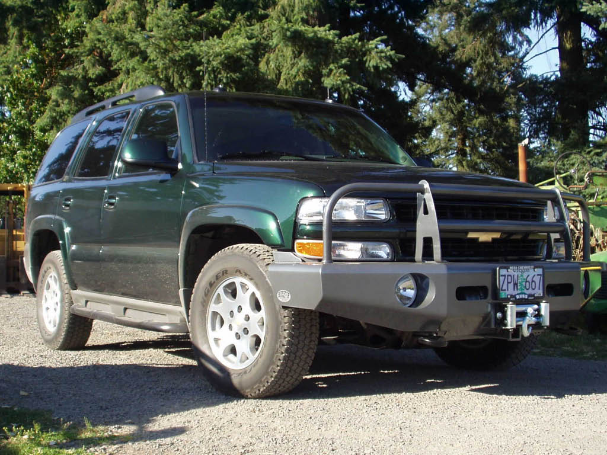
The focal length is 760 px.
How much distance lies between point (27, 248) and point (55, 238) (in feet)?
1.00

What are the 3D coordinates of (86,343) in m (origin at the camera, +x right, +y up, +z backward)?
(-1.98, -1.06, -6.91)

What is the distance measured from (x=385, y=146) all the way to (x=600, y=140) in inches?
526

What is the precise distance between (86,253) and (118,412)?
2.19 metres

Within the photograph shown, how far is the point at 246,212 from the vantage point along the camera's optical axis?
4.42 metres

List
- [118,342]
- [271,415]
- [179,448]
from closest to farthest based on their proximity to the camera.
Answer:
[179,448], [271,415], [118,342]

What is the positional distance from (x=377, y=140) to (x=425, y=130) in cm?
1209

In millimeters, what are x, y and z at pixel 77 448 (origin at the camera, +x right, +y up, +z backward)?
(-1007, -986, -3377)

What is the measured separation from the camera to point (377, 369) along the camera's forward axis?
5.68 metres

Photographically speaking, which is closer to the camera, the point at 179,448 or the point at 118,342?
the point at 179,448

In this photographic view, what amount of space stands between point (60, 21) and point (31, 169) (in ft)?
21.6

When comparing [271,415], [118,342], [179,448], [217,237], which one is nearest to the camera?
[179,448]

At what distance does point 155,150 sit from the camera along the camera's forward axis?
503 centimetres

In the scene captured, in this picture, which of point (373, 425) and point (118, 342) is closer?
point (373, 425)

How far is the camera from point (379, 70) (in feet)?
41.7

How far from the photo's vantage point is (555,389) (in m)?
4.91

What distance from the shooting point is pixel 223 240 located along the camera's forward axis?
5020mm

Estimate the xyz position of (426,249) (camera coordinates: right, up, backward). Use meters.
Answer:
(0.69, -0.12, -4.22)

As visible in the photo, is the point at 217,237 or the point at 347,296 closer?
the point at 347,296

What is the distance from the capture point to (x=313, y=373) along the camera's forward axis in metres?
5.39

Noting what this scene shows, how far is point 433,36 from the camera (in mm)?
34719

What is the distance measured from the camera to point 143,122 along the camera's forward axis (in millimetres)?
5863

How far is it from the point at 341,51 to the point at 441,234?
8.86m
